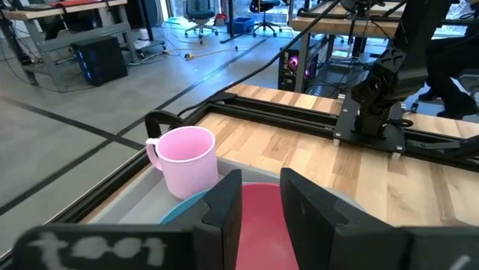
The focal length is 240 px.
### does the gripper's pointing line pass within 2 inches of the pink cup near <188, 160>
no

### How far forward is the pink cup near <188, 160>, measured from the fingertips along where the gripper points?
Close to 7.7 inches.

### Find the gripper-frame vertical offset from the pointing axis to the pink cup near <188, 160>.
It's 3.3 inches down in the gripper's frame.

